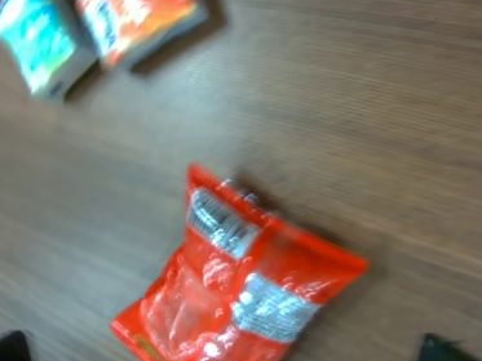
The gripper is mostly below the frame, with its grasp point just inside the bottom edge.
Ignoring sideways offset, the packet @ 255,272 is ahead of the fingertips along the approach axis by 11.4 cm.
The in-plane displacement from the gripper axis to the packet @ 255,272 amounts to 1.6 cm to the right and 5.7 cm down.
